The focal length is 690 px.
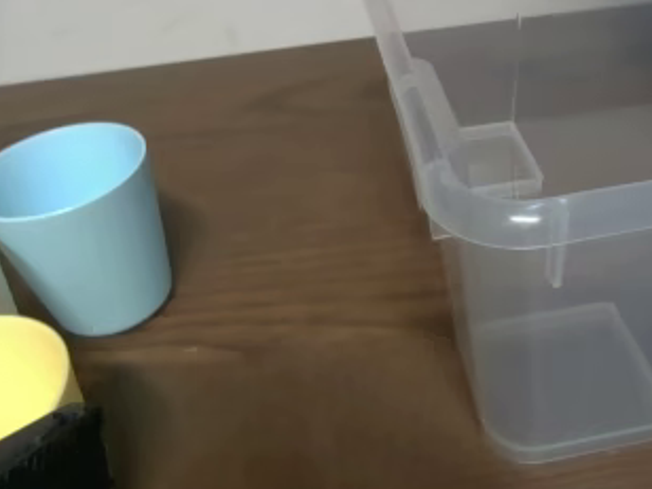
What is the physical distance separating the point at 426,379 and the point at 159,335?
0.135 m

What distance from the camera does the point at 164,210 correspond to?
0.437 metres

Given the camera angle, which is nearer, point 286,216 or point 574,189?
point 574,189

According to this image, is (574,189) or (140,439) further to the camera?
(574,189)

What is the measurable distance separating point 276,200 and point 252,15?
0.229m

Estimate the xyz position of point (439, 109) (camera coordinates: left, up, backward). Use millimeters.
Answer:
(-37, 44, -218)

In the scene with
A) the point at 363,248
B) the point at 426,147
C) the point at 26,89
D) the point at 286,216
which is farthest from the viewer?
the point at 26,89

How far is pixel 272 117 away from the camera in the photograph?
50.9cm

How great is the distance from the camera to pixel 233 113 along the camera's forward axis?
52.3 cm

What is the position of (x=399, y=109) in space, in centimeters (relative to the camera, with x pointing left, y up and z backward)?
(-2.4, 4.5, -22.5)

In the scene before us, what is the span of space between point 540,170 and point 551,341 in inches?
8.31

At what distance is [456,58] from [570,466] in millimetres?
252

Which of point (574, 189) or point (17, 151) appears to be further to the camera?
point (574, 189)

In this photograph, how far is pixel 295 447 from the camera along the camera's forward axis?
11.52 inches

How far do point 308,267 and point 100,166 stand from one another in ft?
0.380

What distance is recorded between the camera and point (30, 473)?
85mm

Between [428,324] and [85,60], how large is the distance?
0.419 m

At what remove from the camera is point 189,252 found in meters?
0.402

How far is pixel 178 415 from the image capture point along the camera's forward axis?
315mm

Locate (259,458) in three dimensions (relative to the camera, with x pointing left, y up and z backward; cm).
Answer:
(2.6, -8.6, -29.2)

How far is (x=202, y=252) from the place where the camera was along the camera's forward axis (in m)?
0.400

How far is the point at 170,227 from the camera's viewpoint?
0.423 meters

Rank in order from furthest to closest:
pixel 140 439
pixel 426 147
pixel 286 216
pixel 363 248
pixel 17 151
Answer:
pixel 286 216 > pixel 363 248 > pixel 17 151 > pixel 140 439 > pixel 426 147
